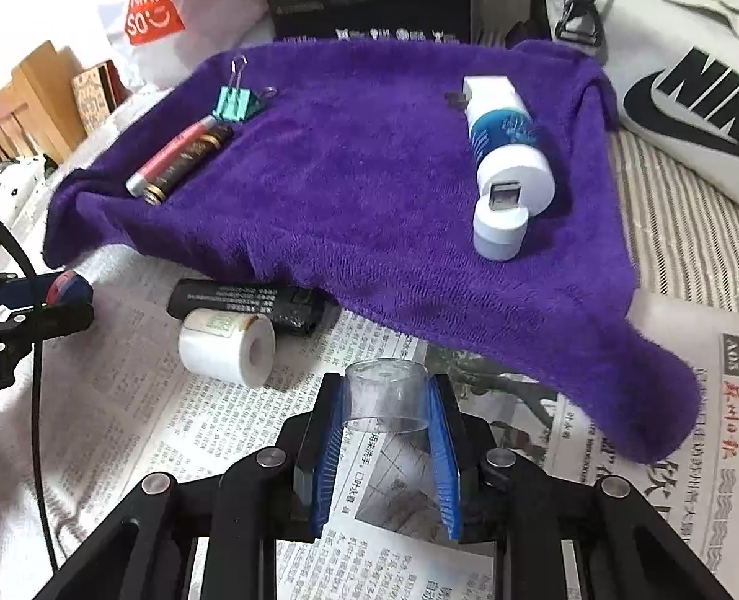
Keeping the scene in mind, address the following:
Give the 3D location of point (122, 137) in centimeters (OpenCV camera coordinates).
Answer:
(-19.9, -12.7, 23.7)

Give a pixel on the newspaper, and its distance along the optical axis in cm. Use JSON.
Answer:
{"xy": [229, 424], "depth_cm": 14.6}

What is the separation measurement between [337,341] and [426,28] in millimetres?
303

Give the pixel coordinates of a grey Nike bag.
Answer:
(707, 52)

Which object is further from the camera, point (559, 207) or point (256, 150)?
point (256, 150)

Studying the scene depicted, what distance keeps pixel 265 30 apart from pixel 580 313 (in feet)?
1.386

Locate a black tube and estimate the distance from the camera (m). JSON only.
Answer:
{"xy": [248, 303], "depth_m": 0.162}

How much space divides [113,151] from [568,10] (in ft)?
1.103

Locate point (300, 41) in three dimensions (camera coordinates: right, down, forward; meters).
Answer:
(-0.061, -0.220, 0.267)

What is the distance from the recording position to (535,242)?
0.165 meters

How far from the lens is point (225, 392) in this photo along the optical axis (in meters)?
0.154

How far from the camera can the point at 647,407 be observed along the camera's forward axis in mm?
99

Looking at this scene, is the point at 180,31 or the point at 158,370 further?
the point at 180,31

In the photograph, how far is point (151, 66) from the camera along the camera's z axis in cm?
32.4

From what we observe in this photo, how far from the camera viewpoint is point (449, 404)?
0.327 feet

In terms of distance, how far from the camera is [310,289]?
160mm

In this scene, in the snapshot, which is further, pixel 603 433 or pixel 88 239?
pixel 88 239

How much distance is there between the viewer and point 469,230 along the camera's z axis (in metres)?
0.175

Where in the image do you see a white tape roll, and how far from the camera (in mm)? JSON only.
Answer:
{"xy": [226, 343], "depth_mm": 134}

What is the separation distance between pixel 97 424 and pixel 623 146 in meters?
0.361

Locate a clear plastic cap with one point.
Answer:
(387, 393)

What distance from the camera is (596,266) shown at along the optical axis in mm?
121
